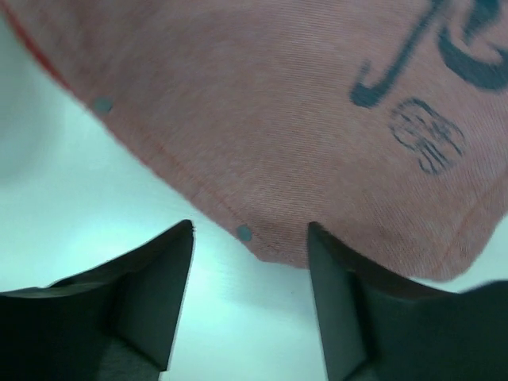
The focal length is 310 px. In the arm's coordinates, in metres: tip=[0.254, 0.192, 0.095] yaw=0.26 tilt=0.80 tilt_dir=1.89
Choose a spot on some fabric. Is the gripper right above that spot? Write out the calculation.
Fabric: at (353, 117)
Spot straight below the gripper: (258, 207)
Gap right in the image ≈ 0.065 m
Gap up in the image ≈ 0.063 m
Image right, in the arm's axes = (cos(yaw), sin(yaw)) = (cos(0.26), sin(0.26)) = (0.966, 0.257)
Image up, in the arm's axes = (-sin(yaw), cos(yaw)) = (-0.257, 0.966)
Move = gap right · image right + gap up · image up = 0.065 · (0.966, 0.257) + 0.063 · (-0.257, 0.966) = (0.047, 0.078) m
Goal = tip + move = (0.254, 0.192) + (0.047, 0.078) = (0.301, 0.270) m
Length of the move = √(0.047² + 0.078²) = 0.091 m
Lined up (within 0.02 m)? 0.091 ≥ 0.02, so no
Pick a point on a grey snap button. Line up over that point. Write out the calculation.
Grey snap button: at (103, 105)
Spot straight below the gripper: (258, 207)
Gap right in the image ≈ -0.114 m
Gap up in the image ≈ 0.073 m
Image right, in the arm's axes = (cos(yaw), sin(yaw)) = (cos(0.26), sin(0.26)) = (0.966, 0.257)
Image up, in the arm's axes = (-sin(yaw), cos(yaw)) = (-0.257, 0.966)
Move = gap right · image right + gap up · image up = -0.114 · (0.966, 0.257) + 0.073 · (-0.257, 0.966) = (-0.129, 0.041) m
Goal = tip + move = (0.254, 0.192) + (-0.129, 0.041) = (0.125, 0.233) m
Length of the move = √((-0.129)² + 0.041²) = 0.135 m
Already lined up (within 0.02 m)? 0.135 ≥ 0.02, so no
